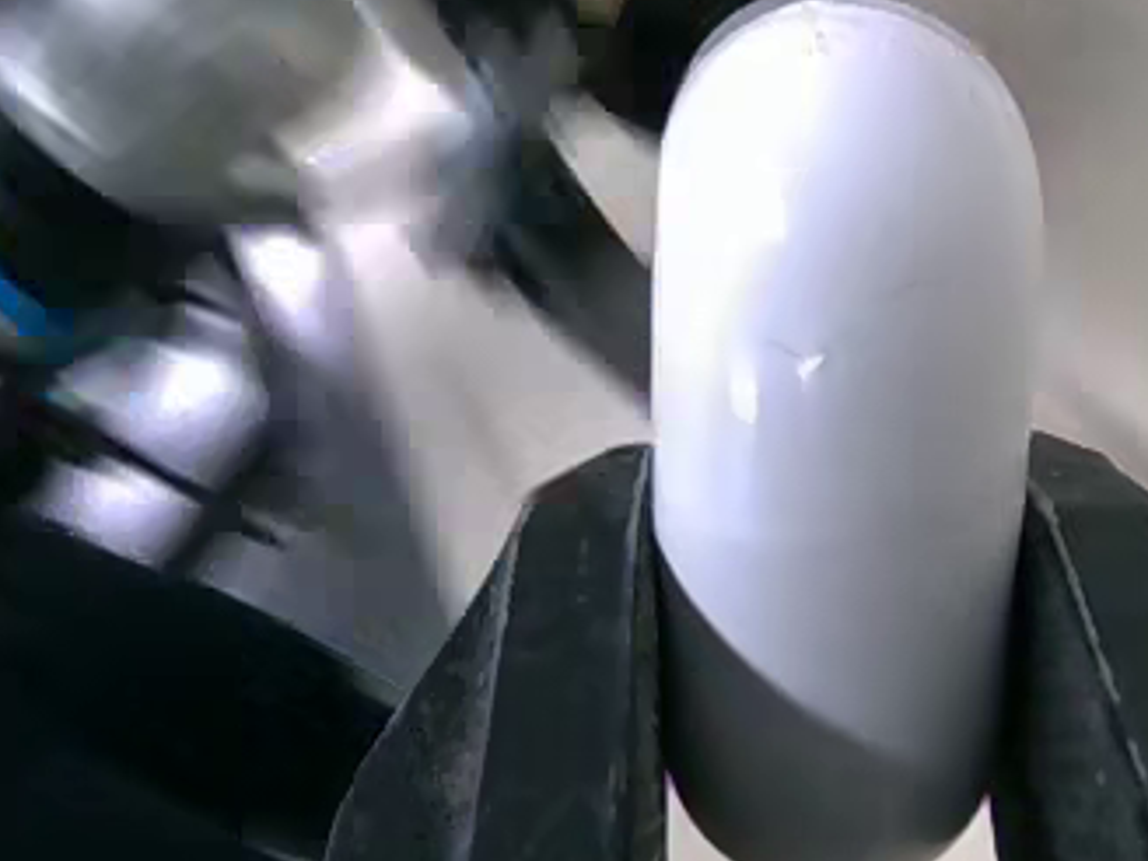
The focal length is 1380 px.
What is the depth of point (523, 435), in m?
0.336
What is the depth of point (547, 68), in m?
0.182
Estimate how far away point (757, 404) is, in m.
0.069
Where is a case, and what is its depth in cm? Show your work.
Pixel: (834, 372)
Edges: (652, 433), (1026, 449)
Span in the image = √((1026 − 652)² + (449 − 433)²) = 374 px
Actual span ≈ 2.0 cm
Distance from the camera = focal length × actual span ÷ span in the image = 1380 × 2.0 ÷ 374 = 7.4 cm
